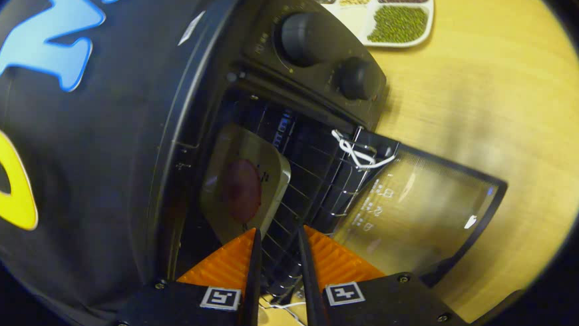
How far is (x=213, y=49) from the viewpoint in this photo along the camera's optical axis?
3.12 inches

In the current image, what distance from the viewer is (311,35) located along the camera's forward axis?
0.098 m

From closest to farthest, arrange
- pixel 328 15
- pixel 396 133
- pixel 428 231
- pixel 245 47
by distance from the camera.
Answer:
1. pixel 245 47
2. pixel 328 15
3. pixel 428 231
4. pixel 396 133

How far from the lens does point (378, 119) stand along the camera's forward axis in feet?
0.712

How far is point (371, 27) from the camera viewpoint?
0.207 meters

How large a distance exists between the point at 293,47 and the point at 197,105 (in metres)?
0.061

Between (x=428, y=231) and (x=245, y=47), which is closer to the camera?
(x=245, y=47)

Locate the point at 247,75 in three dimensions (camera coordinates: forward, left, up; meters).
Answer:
(0.098, 0.021, 0.050)

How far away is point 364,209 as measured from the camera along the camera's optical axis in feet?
0.676

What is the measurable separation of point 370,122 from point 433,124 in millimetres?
68

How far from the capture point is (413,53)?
0.185 m

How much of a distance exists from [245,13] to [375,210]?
0.211 metres

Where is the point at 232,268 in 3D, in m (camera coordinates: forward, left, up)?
(0.097, 0.028, -0.063)

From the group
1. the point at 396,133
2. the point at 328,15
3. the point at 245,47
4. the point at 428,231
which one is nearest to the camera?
the point at 245,47

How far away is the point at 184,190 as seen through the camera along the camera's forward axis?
0.332 ft

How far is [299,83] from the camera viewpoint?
12.1cm

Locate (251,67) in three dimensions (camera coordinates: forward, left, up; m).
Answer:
(0.097, 0.018, 0.054)

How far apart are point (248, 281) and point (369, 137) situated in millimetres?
157

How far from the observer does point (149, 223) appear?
3.89 inches

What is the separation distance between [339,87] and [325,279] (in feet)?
0.458

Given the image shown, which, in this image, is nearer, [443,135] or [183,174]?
[183,174]

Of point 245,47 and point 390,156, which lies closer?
point 245,47
